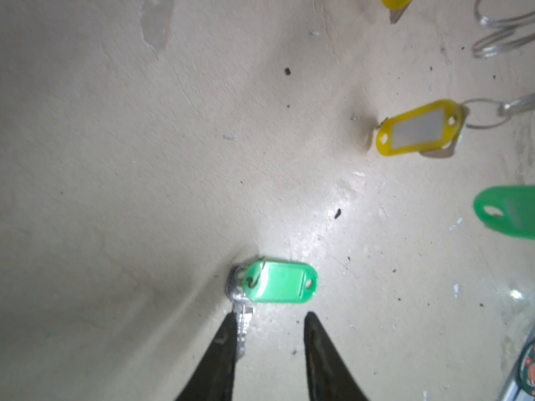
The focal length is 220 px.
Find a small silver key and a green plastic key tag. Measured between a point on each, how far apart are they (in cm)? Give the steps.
Small silver key: at (243, 305), depth ~ 12.8 cm
Green plastic key tag: at (275, 281), depth ~ 12.7 cm
Offset across the image ~ 2.2 cm
Depth offset = 12.8 - 12.7 = 0.1 cm
Total distance = sqrt(offset across the image**2 + depth offset**2) = sqrt(2.2**2 + 0.1**2) = 2.2 cm
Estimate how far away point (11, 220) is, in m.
0.098
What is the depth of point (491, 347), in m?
0.193
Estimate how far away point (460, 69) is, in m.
0.168
